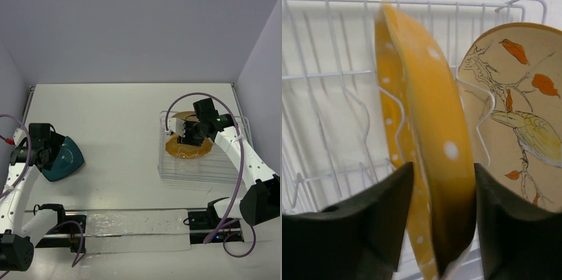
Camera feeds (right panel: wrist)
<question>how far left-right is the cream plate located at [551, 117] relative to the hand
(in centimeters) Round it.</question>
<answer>right: 9 centimeters</answer>
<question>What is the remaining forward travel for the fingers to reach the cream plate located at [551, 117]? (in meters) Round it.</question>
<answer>approximately 0.05 meters</answer>
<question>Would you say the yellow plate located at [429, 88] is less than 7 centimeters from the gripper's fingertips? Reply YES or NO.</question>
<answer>YES</answer>
